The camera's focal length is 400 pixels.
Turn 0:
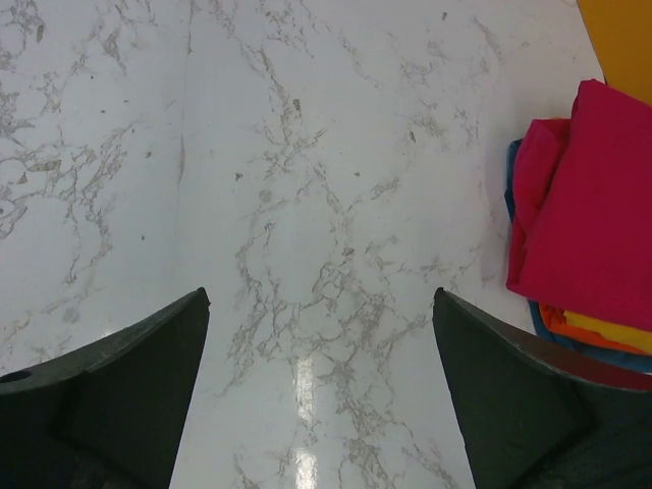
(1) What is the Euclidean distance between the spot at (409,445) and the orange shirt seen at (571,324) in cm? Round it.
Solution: about 19 cm
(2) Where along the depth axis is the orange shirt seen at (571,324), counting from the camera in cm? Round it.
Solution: about 37 cm
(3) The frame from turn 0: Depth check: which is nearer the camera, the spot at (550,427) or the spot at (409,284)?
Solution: the spot at (550,427)
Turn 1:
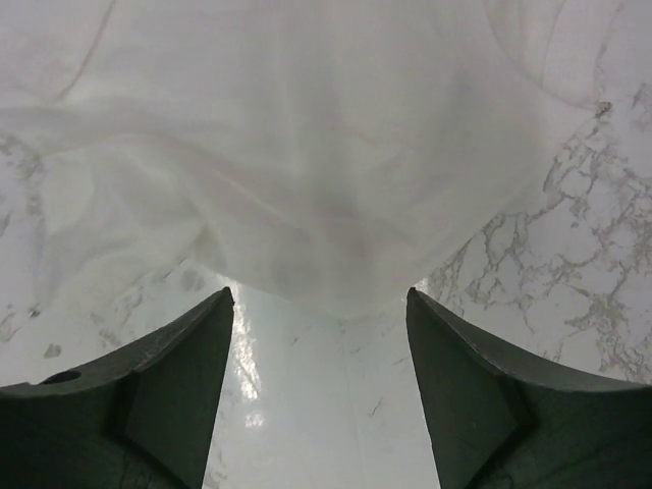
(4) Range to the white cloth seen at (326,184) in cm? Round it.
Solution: about 22 cm
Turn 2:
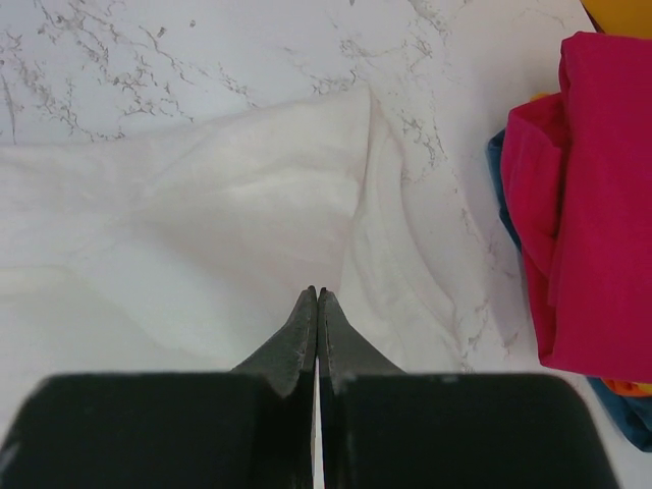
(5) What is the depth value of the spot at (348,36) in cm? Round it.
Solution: about 35 cm
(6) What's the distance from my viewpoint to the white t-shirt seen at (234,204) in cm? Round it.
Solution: about 30 cm
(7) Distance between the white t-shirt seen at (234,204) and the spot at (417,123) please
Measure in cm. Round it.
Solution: about 17 cm
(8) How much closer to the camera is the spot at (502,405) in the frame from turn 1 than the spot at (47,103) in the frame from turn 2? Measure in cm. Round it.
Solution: 23 cm
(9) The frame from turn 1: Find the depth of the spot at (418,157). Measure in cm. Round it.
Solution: about 22 cm
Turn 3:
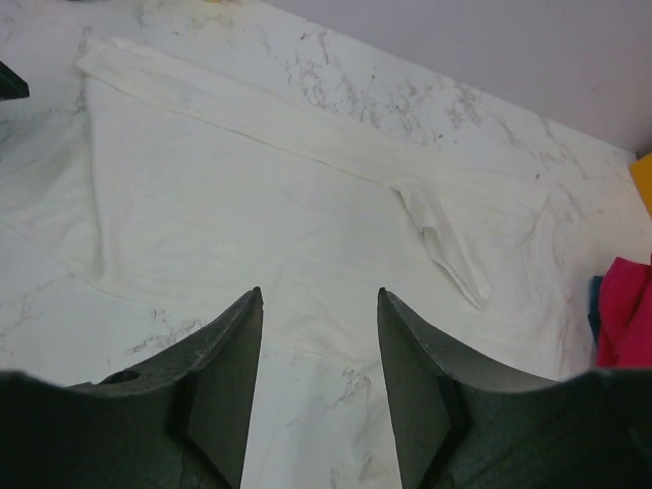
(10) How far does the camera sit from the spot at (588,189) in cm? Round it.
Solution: about 64 cm
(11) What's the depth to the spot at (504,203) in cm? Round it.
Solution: about 56 cm
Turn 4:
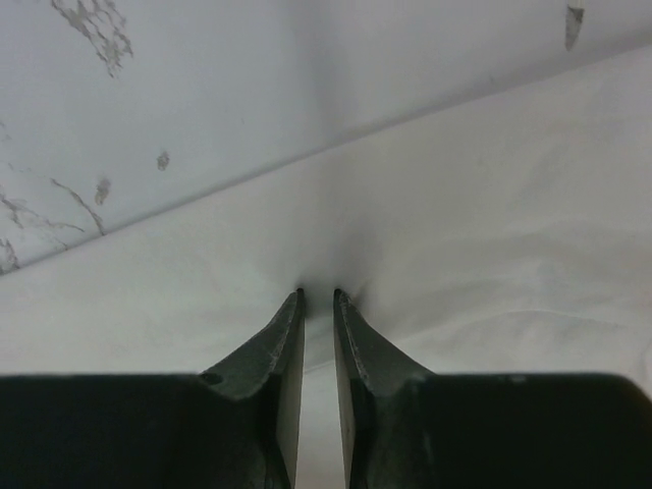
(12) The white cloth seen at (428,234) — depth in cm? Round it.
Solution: about 14 cm
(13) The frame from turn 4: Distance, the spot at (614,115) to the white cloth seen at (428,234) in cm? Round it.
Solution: about 7 cm
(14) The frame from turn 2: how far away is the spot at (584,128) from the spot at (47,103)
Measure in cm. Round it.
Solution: about 38 cm
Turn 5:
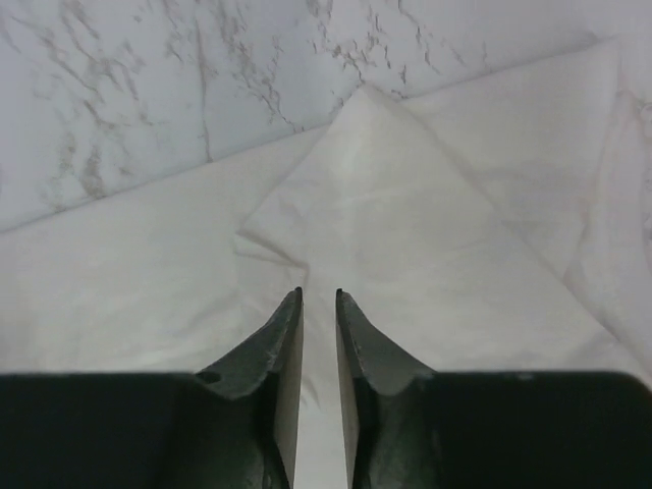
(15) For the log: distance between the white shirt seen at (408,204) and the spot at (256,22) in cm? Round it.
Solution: about 14 cm
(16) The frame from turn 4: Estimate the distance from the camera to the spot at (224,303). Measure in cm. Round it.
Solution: about 16 cm
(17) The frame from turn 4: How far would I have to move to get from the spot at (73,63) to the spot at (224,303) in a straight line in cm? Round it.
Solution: about 10 cm
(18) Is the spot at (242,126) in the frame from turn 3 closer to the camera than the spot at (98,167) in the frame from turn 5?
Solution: nope
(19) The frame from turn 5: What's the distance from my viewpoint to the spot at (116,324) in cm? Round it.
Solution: about 24 cm
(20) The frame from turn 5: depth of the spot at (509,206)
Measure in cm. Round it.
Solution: about 23 cm
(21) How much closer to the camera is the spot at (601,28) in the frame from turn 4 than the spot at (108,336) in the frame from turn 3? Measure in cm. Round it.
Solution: 21 cm
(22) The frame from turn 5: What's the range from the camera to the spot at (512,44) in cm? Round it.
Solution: about 22 cm
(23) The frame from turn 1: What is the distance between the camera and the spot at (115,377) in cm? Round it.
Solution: about 7 cm
